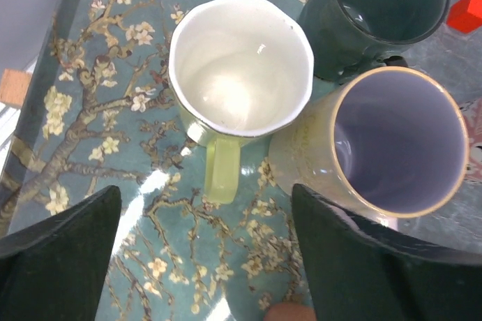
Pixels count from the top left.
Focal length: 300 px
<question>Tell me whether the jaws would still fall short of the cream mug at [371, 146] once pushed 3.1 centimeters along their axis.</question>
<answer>Yep.</answer>
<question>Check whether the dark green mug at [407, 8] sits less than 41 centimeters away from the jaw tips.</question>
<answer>Yep.</answer>
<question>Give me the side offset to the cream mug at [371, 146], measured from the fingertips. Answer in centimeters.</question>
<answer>Right by 13.3 centimeters.</answer>
